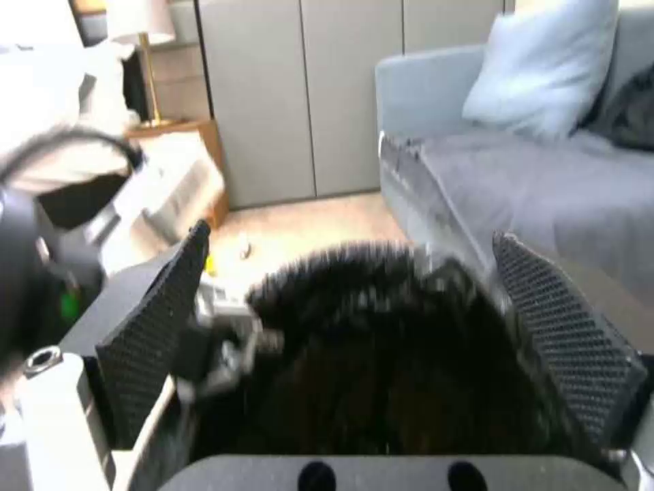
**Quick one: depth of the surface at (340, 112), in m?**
1.90 m.

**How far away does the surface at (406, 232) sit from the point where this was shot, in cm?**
139 cm.

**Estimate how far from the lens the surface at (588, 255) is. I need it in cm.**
52 cm.

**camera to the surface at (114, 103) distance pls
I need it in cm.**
162 cm.

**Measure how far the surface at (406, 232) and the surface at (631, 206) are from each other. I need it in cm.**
87 cm.

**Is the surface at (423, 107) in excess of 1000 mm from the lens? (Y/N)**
Y.

